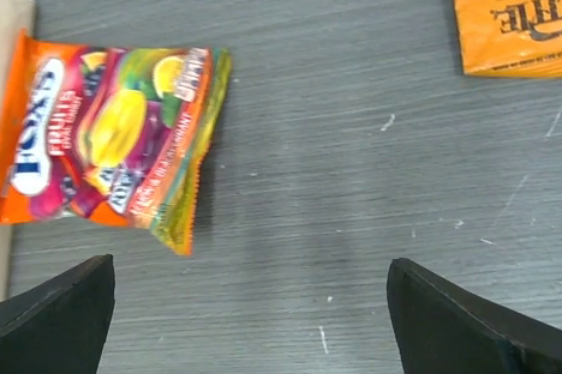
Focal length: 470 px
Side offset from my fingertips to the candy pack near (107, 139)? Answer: 3.4 in left.
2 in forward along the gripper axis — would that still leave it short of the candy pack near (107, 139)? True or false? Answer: true
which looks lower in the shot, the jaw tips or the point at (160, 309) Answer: The point at (160, 309).
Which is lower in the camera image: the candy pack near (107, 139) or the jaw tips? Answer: The jaw tips.
